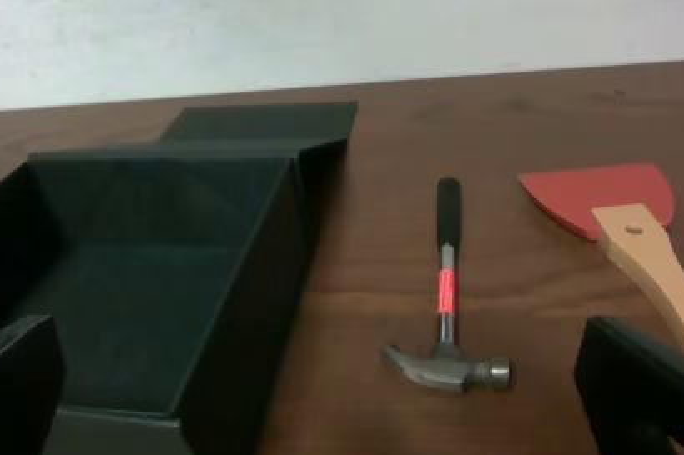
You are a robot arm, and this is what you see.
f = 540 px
The planar move that aligns the end effector with the hammer located at (x=447, y=372) is 65 mm right and 135 mm down.
Seen from the camera, the cream handle located at (x=633, y=239) lies at a depth of 323 mm.
Along the tool axis, the hammer located at (x=447, y=372) sits beyond the tool tip by 130 mm.
To be in line with the cream handle located at (x=633, y=239), the fingertips should slide 189 mm right.
